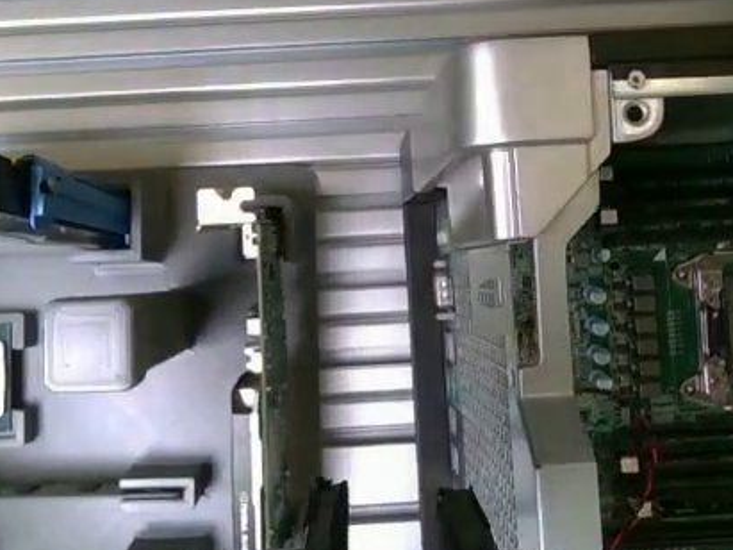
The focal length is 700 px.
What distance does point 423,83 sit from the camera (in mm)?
367

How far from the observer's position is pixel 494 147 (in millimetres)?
199

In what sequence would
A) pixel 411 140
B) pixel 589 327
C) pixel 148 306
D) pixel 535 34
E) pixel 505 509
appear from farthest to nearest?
pixel 535 34 → pixel 589 327 → pixel 411 140 → pixel 148 306 → pixel 505 509

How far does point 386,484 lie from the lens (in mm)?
364

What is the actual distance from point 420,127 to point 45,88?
0.210 metres

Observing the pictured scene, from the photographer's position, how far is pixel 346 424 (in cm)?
36.3

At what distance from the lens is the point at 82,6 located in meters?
0.358

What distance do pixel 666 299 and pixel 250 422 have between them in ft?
0.690

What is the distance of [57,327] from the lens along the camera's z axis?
213 millimetres

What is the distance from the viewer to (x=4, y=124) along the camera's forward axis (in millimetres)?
356

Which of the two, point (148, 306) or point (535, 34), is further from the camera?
point (535, 34)

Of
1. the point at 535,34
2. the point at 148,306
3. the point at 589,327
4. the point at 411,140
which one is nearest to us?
the point at 148,306

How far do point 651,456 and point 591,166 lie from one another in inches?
7.96

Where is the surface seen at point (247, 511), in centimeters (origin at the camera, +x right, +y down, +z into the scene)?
(-4.7, 9.3, 28.0)

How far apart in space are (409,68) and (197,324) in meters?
0.172

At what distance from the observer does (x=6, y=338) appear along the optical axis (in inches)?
13.30

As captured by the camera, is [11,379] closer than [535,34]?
Yes

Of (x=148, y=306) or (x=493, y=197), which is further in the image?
(x=148, y=306)

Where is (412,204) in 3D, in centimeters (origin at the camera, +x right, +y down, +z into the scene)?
(2.3, -3.5, 35.0)

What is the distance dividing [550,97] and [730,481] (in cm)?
24.8

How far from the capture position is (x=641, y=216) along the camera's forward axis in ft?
1.137

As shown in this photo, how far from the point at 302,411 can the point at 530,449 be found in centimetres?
17.7

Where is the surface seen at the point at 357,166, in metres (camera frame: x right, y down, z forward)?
(-0.005, -0.056, 0.364)
